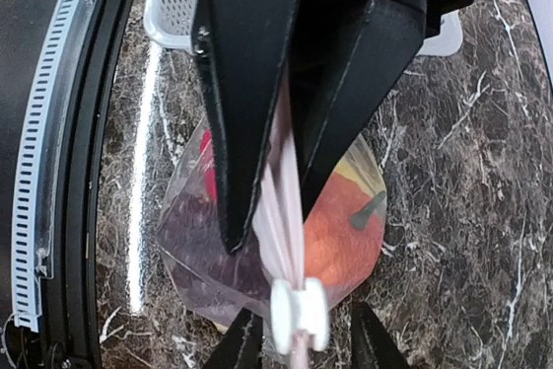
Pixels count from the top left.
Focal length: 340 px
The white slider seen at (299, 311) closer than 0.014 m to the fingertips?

no

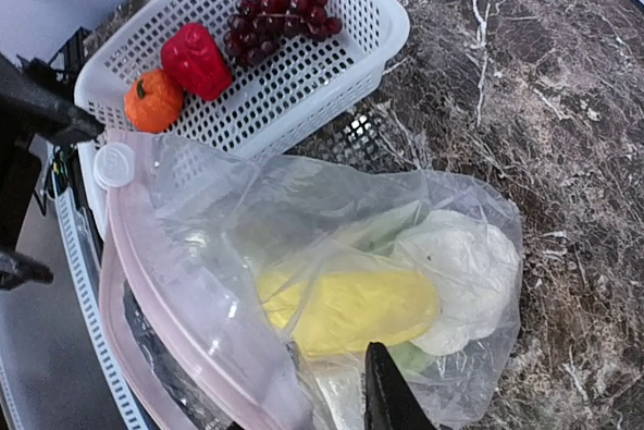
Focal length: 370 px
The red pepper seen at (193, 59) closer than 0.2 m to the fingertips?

no

